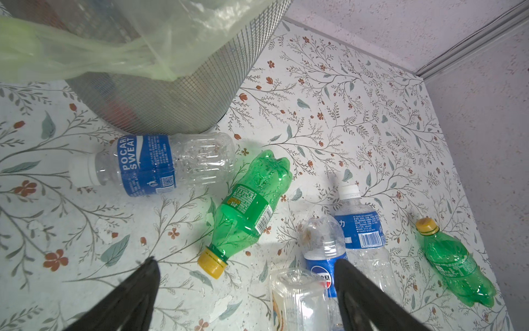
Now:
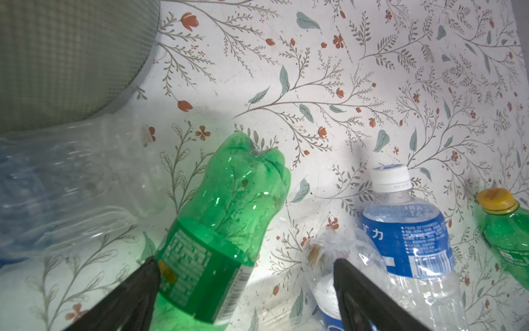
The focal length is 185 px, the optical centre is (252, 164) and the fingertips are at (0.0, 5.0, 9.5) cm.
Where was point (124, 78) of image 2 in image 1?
[216, 120]
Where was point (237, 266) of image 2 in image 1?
[266, 203]
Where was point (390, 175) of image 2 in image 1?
[348, 188]
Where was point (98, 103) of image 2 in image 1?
[205, 128]
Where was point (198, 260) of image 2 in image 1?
[250, 196]
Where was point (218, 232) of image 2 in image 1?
[259, 188]
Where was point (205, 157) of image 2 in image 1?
[245, 164]
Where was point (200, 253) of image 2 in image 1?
[251, 193]
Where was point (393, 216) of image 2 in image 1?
[349, 211]
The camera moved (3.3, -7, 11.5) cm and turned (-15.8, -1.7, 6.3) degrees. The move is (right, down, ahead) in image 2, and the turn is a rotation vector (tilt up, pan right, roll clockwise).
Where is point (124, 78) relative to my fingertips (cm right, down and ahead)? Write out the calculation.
Same point in image 1: (216, 120)
Lens distortion: small
Corrected for the turn = (216, 120) rotated by (15.8, 1.7, -6.3) degrees = (210, 66)
Shift in x = 210 - 124 = 86 px
Pixels from centre = 210 - 252 = -42 px
Depth = (focal length * move right - pixels from centre * move ahead) / shift = (185 * 3.3 - (-42) * 11.5) / 86 = (610.5 - (-483)) / 86 = 1093.5 / 86 = 12.7 cm
Right of the camera ~ -8.7 cm
Down from the camera ~ -5.5 cm
From the fingertips = (right, down, depth) - fingertips = (-8.7, -5.5, 12.7) - (0.0, 5.0, 9.5) = (-8.7, -10.5, 3.2) cm
Between the fingers? no
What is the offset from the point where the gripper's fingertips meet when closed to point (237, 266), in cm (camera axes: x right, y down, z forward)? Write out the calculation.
Same point in image 1: (266, 203)
Lens distortion: small
Corrected for the turn = (266, 203) rotated by (15.8, 1.7, -6.3) degrees = (273, 149)
Shift in y = 149 - 266 = -117 px
Pixels from centre = 149 - 164 = -15 px
Depth = (focal length * move down - pixels from centre * move ahead) / shift = (185 * (-7) - (-15) * 11.5) / (-117) = (-1295 - (-172.5)) / (-117) = -1122.5 / (-117) = 9.6 cm
Right of the camera ~ -0.8 cm
Down from the camera ~ 5.0 cm
From the fingertips = (right, down, depth) - fingertips = (-0.8, 5.0, 9.6) - (0.0, 5.0, 9.5) = (-0.8, 0.0, 0.1) cm
Between the fingers? yes
